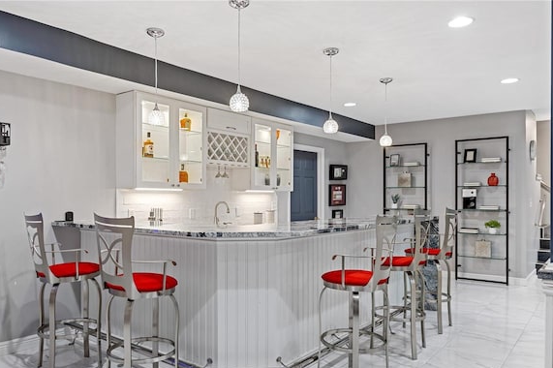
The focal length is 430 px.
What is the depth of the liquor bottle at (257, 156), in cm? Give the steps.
Edge pixels: (256, 143), (257, 167)
Physical span ~ 30.9 cm
Span in pixels = sqrt((257 - 256)**2 + (167 - 143)**2) = 24 px
Distance = focal length * physical span / span in pixels = 430 * 30.9 / 24 = 553.6 cm
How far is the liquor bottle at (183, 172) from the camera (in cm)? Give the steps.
Edge pixels: (183, 163), (183, 183)
Physical span ~ 21.7 cm
Span in pixels = 183 - 163 = 20 px
Distance = focal length * physical span / span in pixels = 430 * 21.7 / 20 = 466.6 cm
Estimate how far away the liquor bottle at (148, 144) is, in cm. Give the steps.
Edge pixels: (148, 131), (148, 157)
Physical span ~ 26.4 cm
Span in pixels = 157 - 131 = 26 px
Distance = focal length * physical span / span in pixels = 430 * 26.4 / 26 = 436.6 cm
